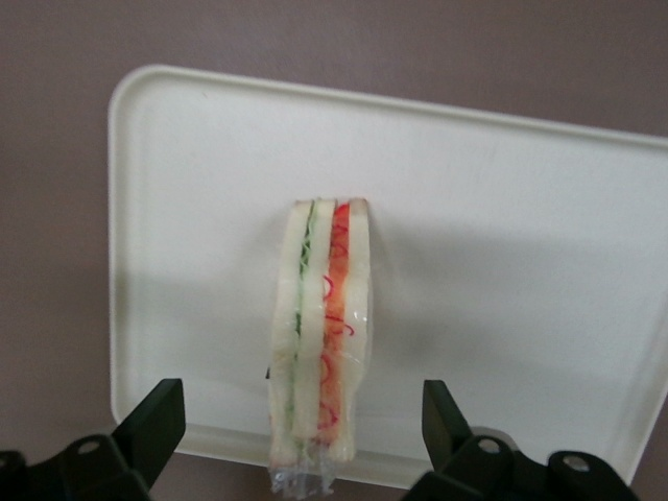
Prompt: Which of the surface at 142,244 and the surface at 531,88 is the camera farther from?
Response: The surface at 142,244 is further away.

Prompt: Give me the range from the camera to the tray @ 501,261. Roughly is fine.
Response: Maybe 26 cm.

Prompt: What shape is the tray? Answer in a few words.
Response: Rectangular with rounded corners.

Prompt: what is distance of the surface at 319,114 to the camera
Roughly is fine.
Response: The camera is 24 cm from the surface at 319,114.

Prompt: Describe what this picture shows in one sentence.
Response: A sandwich in clear plastic wrap lies on a white tray on a brownish surface, with two black gripper fingers at the bottom of the view.

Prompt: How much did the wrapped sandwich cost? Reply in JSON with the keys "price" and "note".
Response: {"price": null, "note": "The price can't be told from the photo."}

